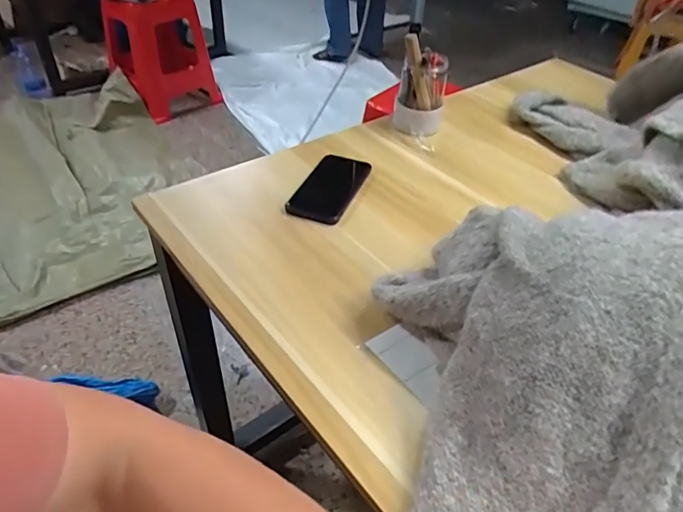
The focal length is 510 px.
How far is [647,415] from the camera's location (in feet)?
1.183

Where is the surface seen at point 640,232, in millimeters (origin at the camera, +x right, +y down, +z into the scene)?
(256, -20, 439)

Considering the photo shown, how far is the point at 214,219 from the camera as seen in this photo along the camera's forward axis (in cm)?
67.9

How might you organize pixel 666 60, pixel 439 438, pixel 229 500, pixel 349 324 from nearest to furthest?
pixel 229 500 < pixel 439 438 < pixel 349 324 < pixel 666 60

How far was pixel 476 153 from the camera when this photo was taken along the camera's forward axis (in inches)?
35.68

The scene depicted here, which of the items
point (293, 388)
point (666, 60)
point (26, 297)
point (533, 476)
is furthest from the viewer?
point (26, 297)

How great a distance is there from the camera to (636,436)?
36.0 centimetres

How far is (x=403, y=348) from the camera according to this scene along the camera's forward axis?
52.6cm

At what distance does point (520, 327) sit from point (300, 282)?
0.885 feet

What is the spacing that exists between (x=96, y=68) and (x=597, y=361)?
2.516 m

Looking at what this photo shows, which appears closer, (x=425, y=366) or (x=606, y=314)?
(x=606, y=314)

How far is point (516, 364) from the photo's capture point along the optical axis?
0.403 m

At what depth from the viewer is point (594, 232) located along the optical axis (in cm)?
44.1

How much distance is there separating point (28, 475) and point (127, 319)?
1.244 meters

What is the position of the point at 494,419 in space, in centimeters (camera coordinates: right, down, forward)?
(11.9, 12.7, 40.0)

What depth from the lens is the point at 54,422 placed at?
0.256 metres

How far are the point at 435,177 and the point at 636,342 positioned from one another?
0.460 m

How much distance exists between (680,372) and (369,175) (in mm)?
484

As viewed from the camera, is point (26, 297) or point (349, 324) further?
point (26, 297)

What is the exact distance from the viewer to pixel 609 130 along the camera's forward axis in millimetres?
828

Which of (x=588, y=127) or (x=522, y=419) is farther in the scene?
(x=588, y=127)

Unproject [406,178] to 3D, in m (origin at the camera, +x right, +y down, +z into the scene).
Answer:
(0.099, -0.118, 0.781)

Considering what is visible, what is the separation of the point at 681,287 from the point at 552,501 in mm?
185
